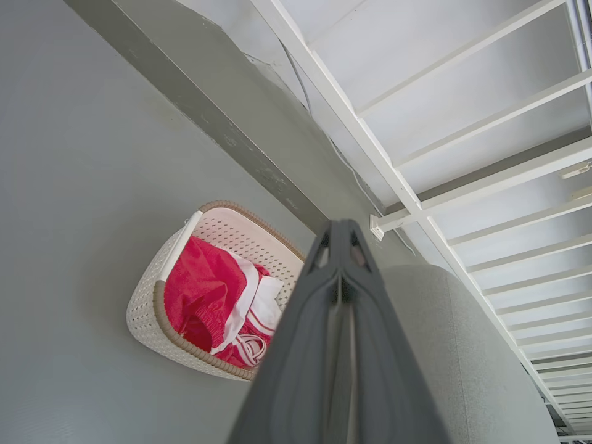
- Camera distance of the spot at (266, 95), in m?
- 0.786 m
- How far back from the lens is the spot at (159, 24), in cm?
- 58.4 cm
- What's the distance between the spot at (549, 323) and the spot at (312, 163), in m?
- 1.296 m
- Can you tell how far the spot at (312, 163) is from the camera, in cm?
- 85.4 cm
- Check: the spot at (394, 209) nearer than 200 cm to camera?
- Yes
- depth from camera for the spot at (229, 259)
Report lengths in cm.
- 51.9 cm
